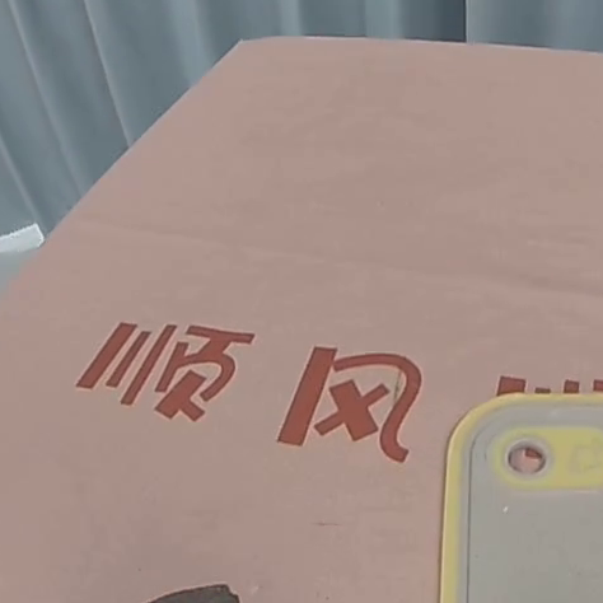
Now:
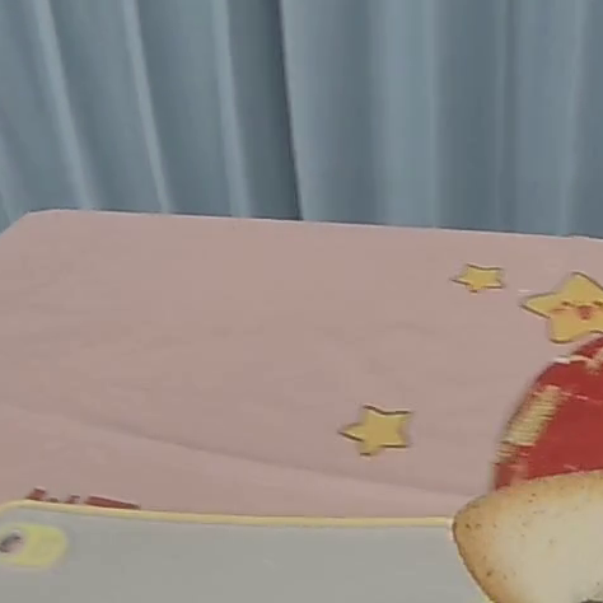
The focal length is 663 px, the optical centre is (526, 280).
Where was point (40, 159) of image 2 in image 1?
[144, 15]
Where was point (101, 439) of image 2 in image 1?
[560, 305]
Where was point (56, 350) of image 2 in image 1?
[406, 195]
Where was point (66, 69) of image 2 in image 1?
out of view
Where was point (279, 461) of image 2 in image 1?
out of view
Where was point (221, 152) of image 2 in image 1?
out of view
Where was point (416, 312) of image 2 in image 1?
out of view
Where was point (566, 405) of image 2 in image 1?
out of view
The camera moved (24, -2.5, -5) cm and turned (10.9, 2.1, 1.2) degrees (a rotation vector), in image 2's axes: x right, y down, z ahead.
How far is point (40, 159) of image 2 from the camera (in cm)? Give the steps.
In image 1: (144, 15)
Lens distortion: too large to triangulate
Depth: about 111.0 cm
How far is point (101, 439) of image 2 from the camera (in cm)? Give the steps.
In image 1: (560, 305)
Lens distortion: too large to triangulate
Depth: about 32.3 cm
